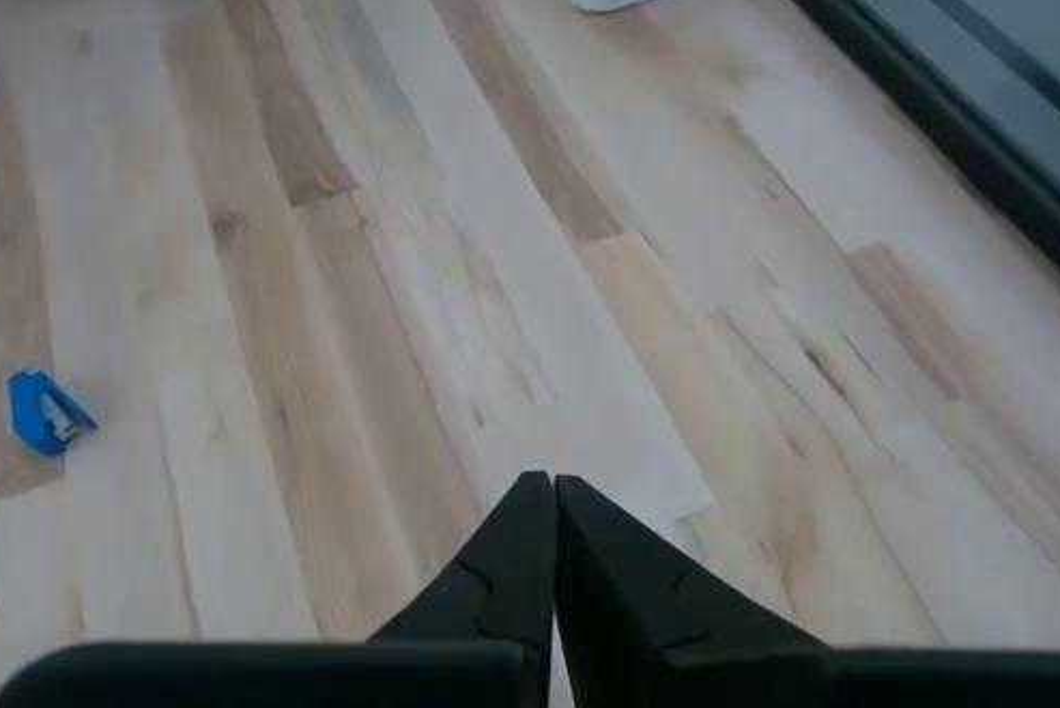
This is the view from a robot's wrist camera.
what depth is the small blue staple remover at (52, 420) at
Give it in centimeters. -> 31.0
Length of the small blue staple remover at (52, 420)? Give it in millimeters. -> 39
